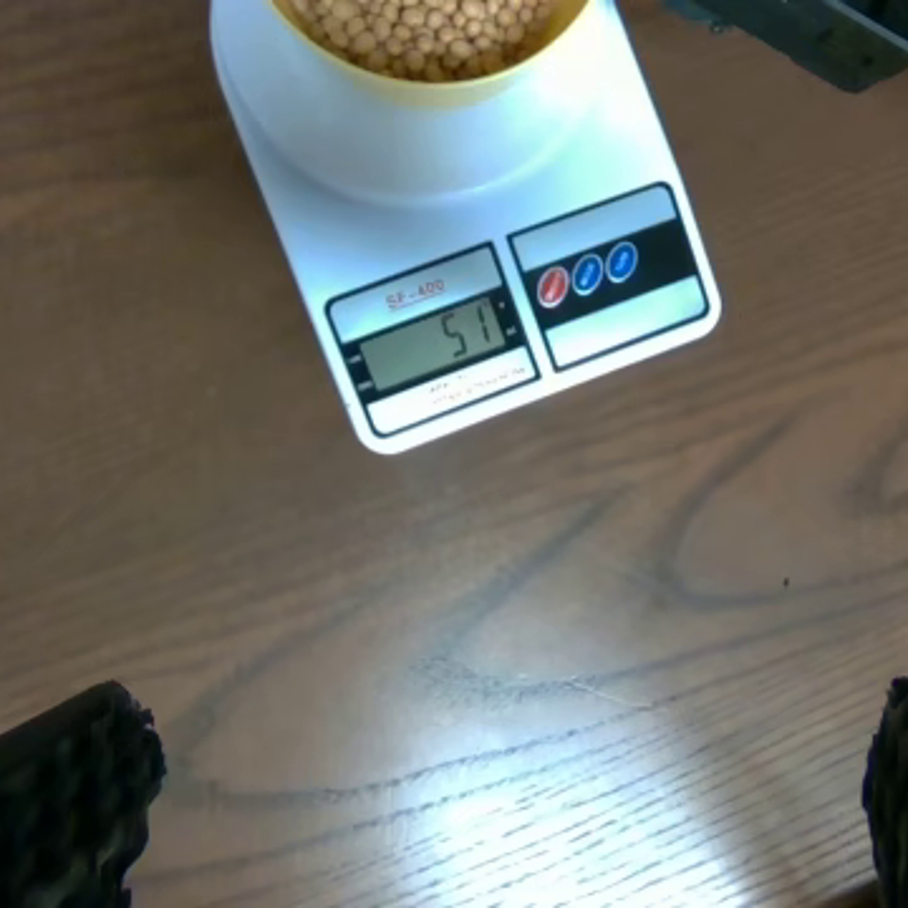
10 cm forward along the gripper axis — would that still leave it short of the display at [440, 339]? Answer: Yes.
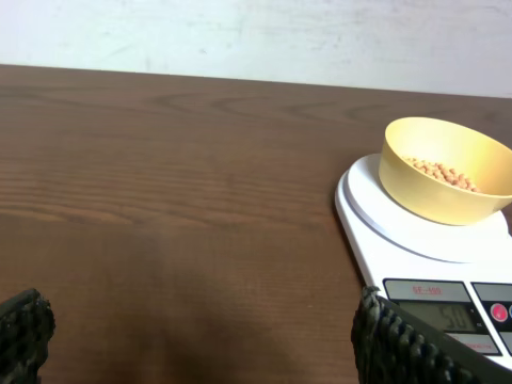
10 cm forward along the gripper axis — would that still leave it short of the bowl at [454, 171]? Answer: Yes.
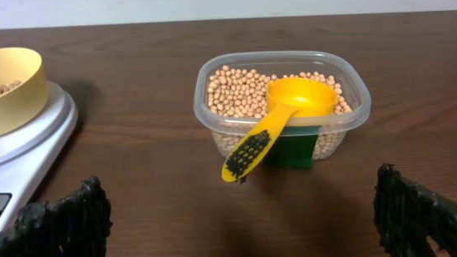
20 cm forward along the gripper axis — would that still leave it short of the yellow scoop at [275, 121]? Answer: No.
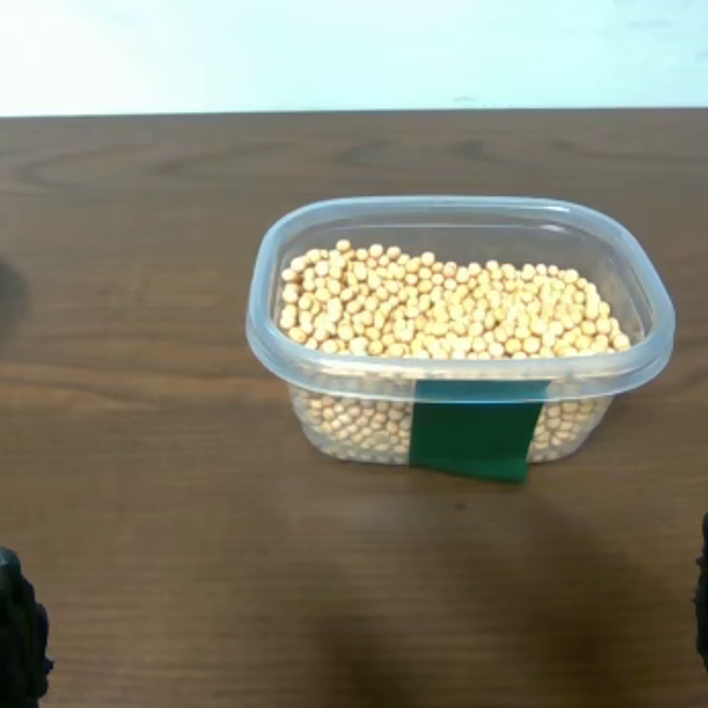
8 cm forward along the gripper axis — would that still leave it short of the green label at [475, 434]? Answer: Yes.
